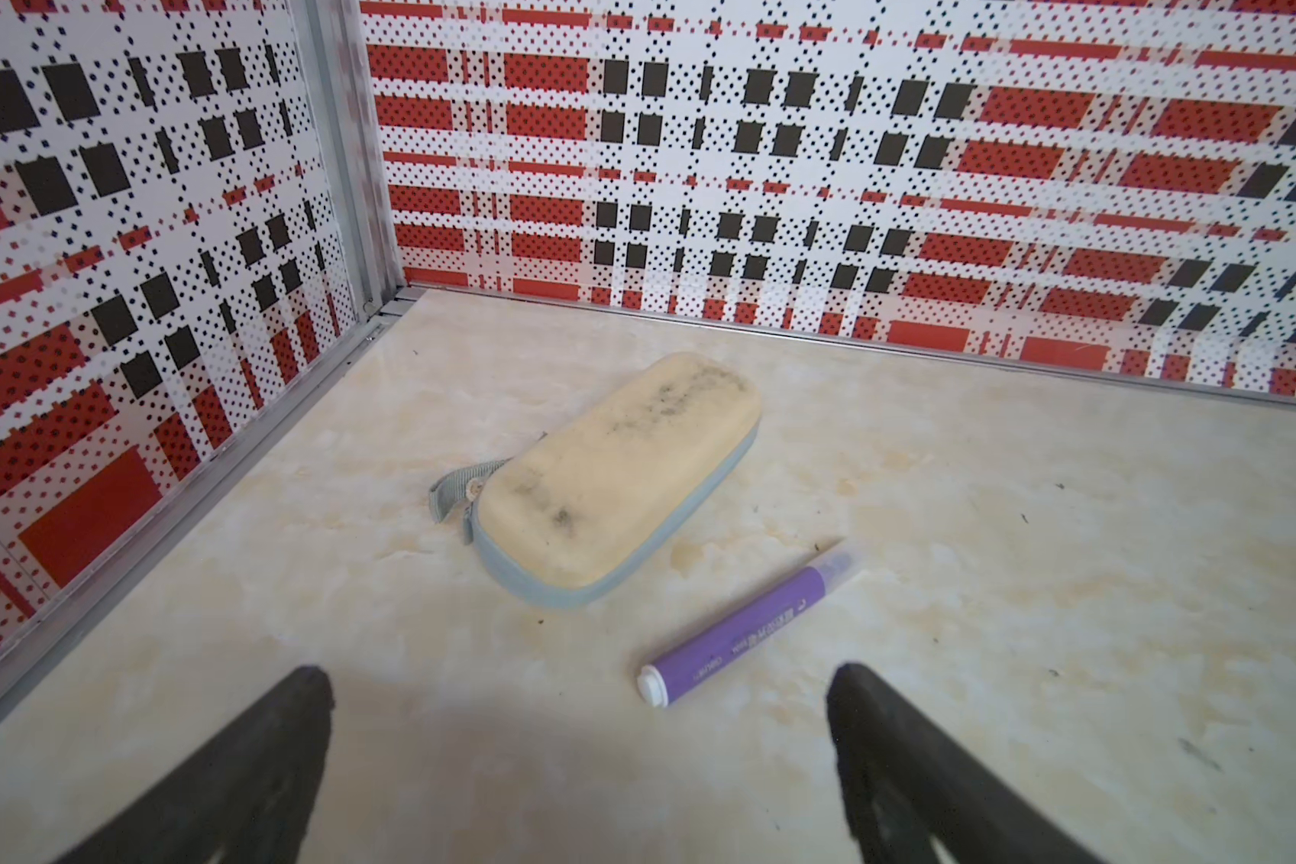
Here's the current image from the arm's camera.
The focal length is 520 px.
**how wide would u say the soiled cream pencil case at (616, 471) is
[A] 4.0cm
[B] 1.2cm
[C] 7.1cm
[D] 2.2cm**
[C] 7.1cm

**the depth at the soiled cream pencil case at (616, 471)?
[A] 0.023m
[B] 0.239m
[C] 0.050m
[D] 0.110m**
[B] 0.239m

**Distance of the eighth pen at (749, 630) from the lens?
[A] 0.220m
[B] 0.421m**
[A] 0.220m

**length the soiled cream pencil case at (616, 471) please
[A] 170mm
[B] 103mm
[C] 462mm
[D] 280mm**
[A] 170mm

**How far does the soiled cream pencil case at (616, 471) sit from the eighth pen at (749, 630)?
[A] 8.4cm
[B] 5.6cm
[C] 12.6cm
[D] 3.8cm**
[A] 8.4cm

